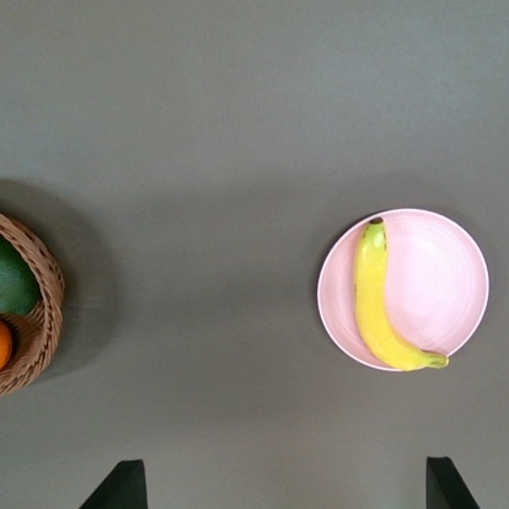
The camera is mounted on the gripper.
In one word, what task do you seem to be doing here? Sorting
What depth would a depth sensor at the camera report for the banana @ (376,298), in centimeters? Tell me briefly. The distance between the lens and the banana @ (376,298) is 54.6 centimetres.
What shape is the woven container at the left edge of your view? Rounded, with a curved rim
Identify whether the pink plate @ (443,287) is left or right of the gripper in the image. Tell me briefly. With respect to the fingers, the pink plate @ (443,287) is located on the right.
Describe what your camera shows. A yellow banana rests on a round pink plate on a grey surface, with a wicker basket holding a dark green item and an orange item partly visible at the left and two dark gripper fingers at the bottom edge.
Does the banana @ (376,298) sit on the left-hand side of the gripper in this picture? No
